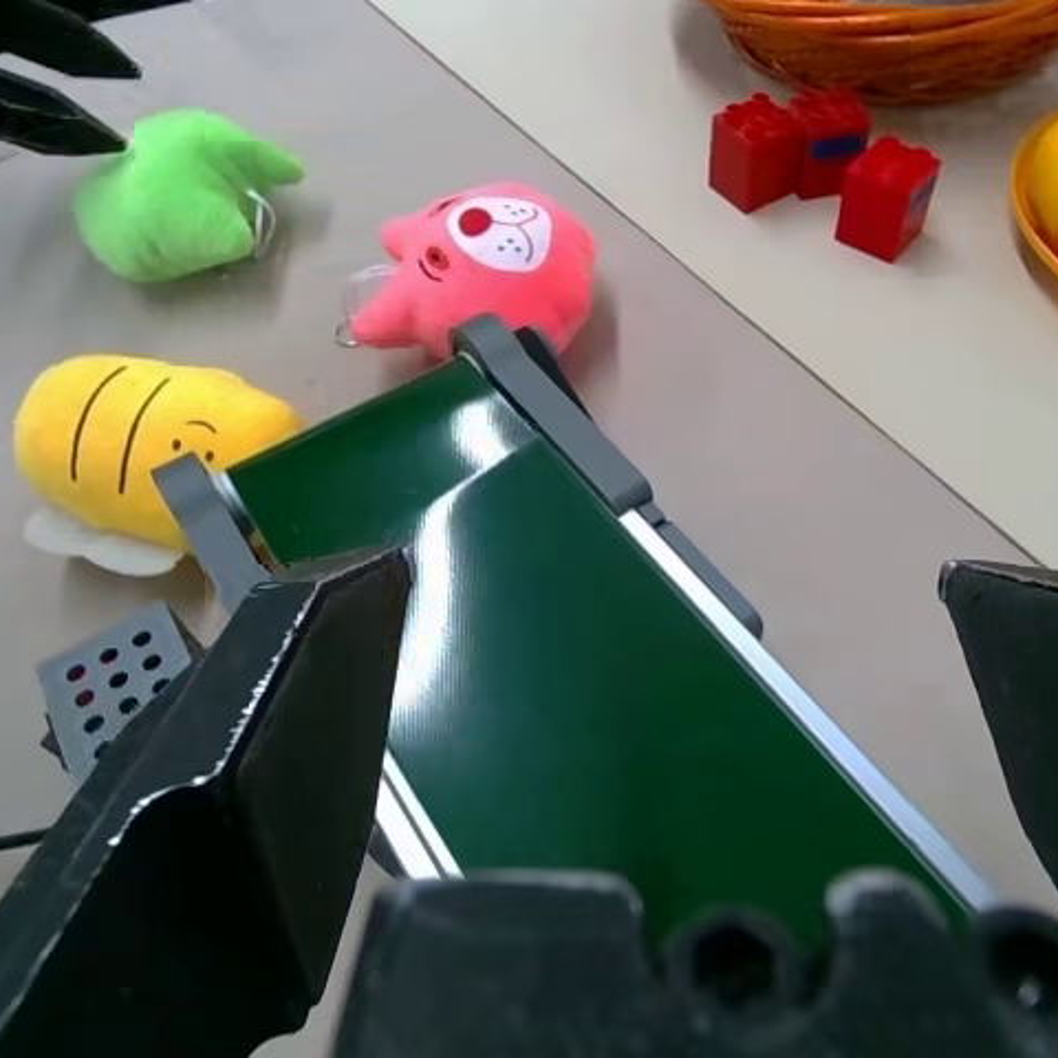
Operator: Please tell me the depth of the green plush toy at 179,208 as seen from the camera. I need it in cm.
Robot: 36.1 cm.
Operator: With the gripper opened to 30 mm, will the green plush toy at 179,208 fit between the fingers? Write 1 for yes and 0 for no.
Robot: 0
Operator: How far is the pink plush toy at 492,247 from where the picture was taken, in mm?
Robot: Approximately 317 mm.
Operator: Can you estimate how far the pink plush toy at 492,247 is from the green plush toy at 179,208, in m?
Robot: Just about 0.148 m.
